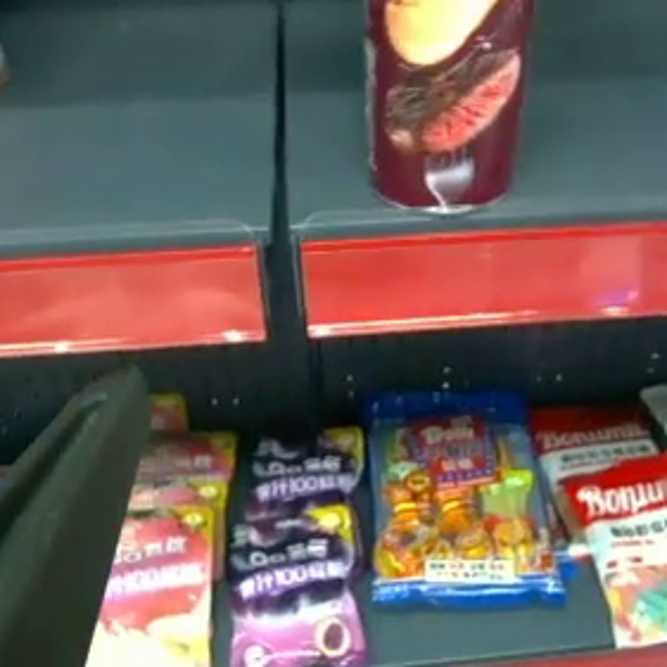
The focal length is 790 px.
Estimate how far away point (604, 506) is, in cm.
69.8
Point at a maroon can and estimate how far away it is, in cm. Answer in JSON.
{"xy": [447, 39], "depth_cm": 28.4}
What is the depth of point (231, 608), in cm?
65.8
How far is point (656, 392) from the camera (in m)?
0.808
